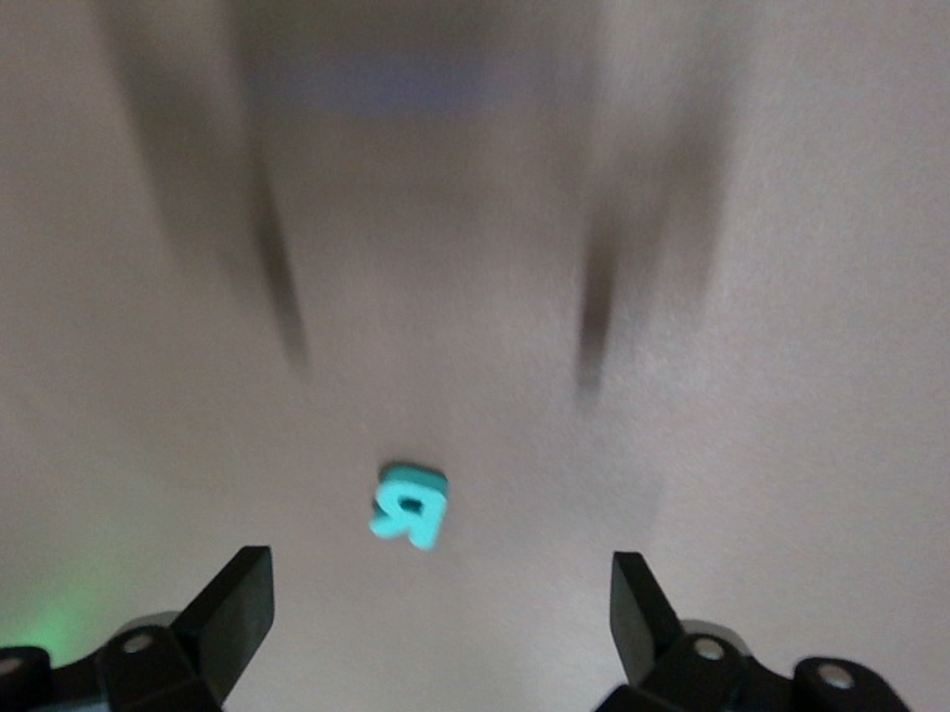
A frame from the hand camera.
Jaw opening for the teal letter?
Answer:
0.026 m.
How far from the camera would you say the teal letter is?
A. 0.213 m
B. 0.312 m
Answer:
A. 0.213 m
